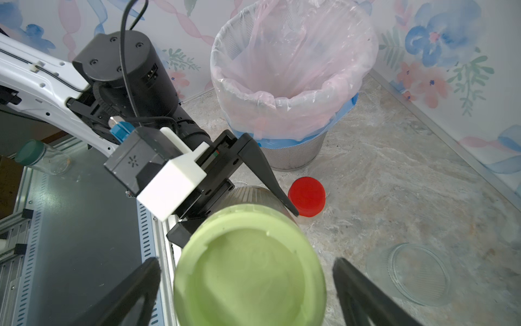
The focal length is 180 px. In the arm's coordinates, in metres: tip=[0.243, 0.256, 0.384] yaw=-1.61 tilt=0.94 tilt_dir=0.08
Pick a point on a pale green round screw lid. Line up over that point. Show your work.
Pale green round screw lid: at (248, 279)
Going straight down, the gripper lands at: (250, 267)
Offset right in the picture ~ -0.001 m
Offset up in the picture ~ -0.005 m
Picture right, in the arm's axes = (cos(yaw), sin(yaw)) = (cos(-1.61), sin(-1.61)) = (-0.039, -0.999)
Picture up, in the arm's axes = (-sin(yaw), cos(yaw)) = (0.999, -0.039)
Move = offset right * picture right + offset up * picture up = -0.001 * (-0.039, -0.999) + (-0.005) * (0.999, -0.039) = (-0.005, 0.001) m
Target = tip + move = (0.243, 0.256) + (-0.005, 0.001) = (0.238, 0.257) m
Distance to move = sqrt((-0.005)**2 + 0.001**2) = 0.005 m
Lined up before moving (within 0.02 m)? 0.005 < 0.02, so yes
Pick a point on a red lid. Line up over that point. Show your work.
Red lid: at (306, 194)
Going straight down, the gripper lands at: (250, 267)
Offset right in the picture ~ 0.071 m
Offset up in the picture ~ 0.112 m
Picture right, in the arm's axes = (cos(yaw), sin(yaw)) = (cos(-1.61), sin(-1.61)) = (-0.039, -0.999)
Picture up, in the arm's axes = (-sin(yaw), cos(yaw)) = (0.999, -0.039)
Move = offset right * picture right + offset up * picture up = 0.071 * (-0.039, -0.999) + 0.112 * (0.999, -0.039) = (0.109, -0.075) m
Target = tip + move = (0.243, 0.256) + (0.109, -0.075) = (0.352, 0.181) m
Distance to move = sqrt(0.109**2 + (-0.075)**2) = 0.132 m
Lined up before moving (within 0.02 m)? 0.132 >= 0.02, so no
